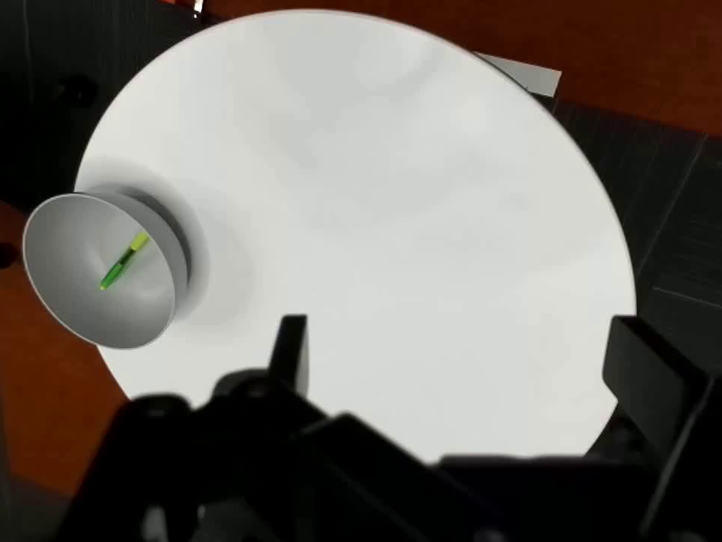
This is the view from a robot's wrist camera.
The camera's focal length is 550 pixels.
Work out how far the table at <377, 211> is from the camera's viewpoint. 524 mm.
How far is the bowl at <77, 301> located from the pen at <123, 260>? 75 mm.
Estimate, in the real 3D scene, the distance from the surface at <107, 385> to the table at <377, 211>. 1666 mm.
how much behind the surface at <304, 156> is the bowl at <77, 301> 103 mm.
Camera distance of the pen at <123, 260>? 608 mm.
distance camera the surface at <56, 41> 1299 mm.
Compute the depth of the surface at <91, 432> in camera coordinates. 1998 mm.
